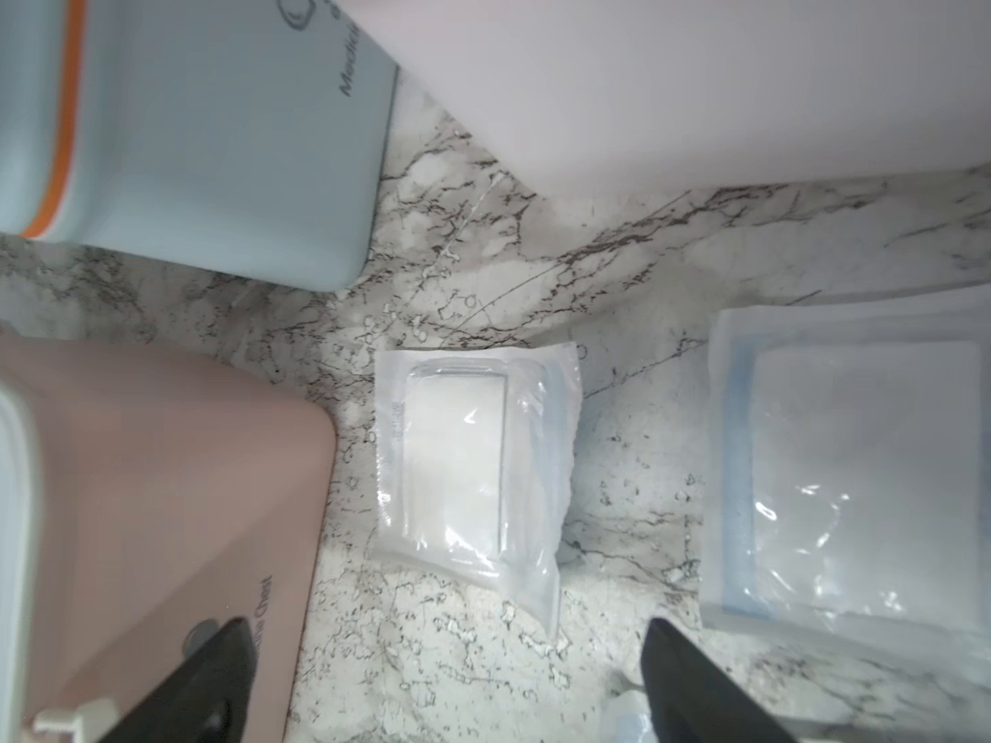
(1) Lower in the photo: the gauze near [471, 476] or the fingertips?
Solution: In the photo, the fingertips appear lower than the gauze near [471, 476].
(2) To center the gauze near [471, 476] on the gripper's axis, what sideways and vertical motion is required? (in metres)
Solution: The in-plane displacement from the gripper axis to the gauze near [471, 476] amounts to 0.008m right and 0.032m down.
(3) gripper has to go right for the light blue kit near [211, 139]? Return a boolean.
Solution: false
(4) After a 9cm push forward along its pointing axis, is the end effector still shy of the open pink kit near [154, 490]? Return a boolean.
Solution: false
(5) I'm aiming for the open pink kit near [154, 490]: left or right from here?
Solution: For the open pink kit near [154, 490], it's left.
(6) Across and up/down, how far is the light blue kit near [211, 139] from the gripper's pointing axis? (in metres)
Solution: It's 0.081m left and 0.091m up in the gripper's frame.
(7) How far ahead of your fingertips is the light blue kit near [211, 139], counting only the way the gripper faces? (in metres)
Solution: The light blue kit near [211, 139] is 0.106m ahead.
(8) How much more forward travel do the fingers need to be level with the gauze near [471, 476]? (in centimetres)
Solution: Still 10.0cm.
